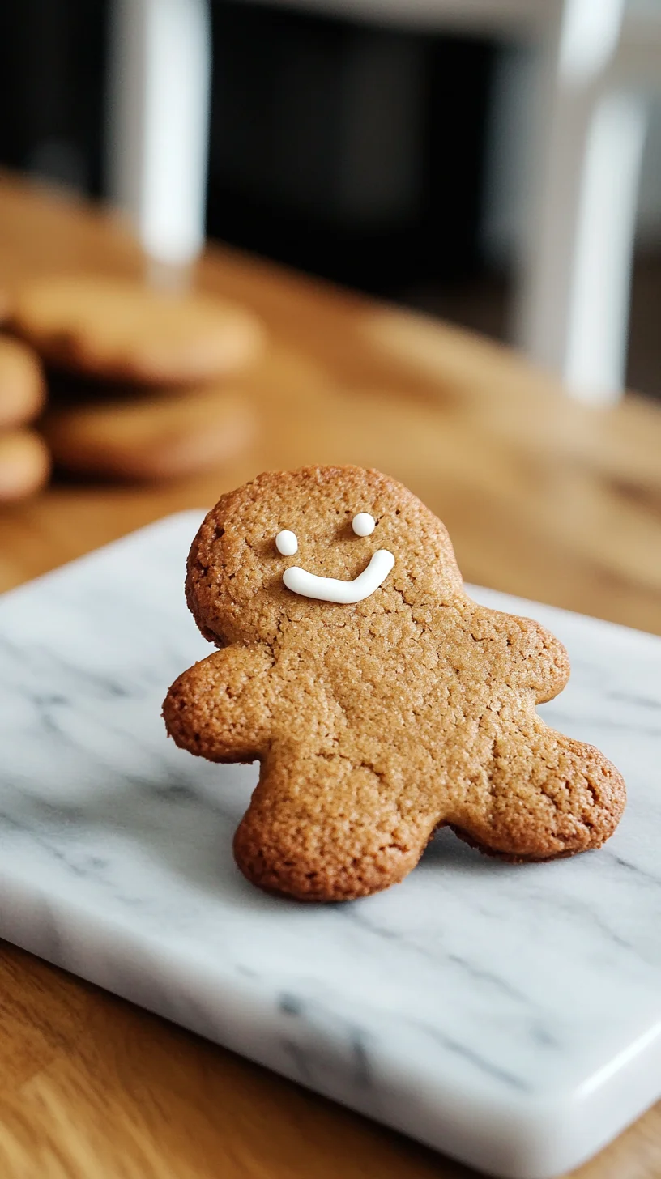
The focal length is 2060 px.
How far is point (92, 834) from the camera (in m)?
0.386
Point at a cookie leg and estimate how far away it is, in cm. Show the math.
Pixel: (326, 829)
Edges: (243, 822), (428, 838)
Size in the image = √((428 − 243)² + (838 − 822)²) = 186 px
Real size ≈ 3.2 cm
Depth = focal length × real size / size in the image = 2060 × 3.2 / 186 = 35.4 cm
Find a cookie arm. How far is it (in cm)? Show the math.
Pixel: (222, 705)
Edges: (195, 752), (255, 649)
Size in the image = √((255 − 195)² + (752 − 649)²) = 119 px
Real size ≈ 2.2 cm
Depth = focal length × real size / size in the image = 2060 × 2.2 / 119 = 38.1 cm
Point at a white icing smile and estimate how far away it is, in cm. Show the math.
Pixel: (334, 584)
Edges: (282, 574), (392, 566)
Size in the image = √((392 − 282)² + (574 − 566)²) = 110 px
Real size ≈ 2.1 cm
Depth = focal length × real size / size in the image = 2060 × 2.1 / 110 = 39.3 cm
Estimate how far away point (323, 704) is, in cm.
38.1
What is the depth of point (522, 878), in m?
0.375
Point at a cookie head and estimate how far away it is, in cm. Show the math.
Pixel: (314, 555)
Edges: (189, 573), (446, 533)
Size in the image = √((446 − 189)² + (573 − 533)²) = 260 px
Real size ≈ 5.0 cm
Depth = focal length × real size / size in the image = 2060 × 5.0 / 260 = 39.6 cm
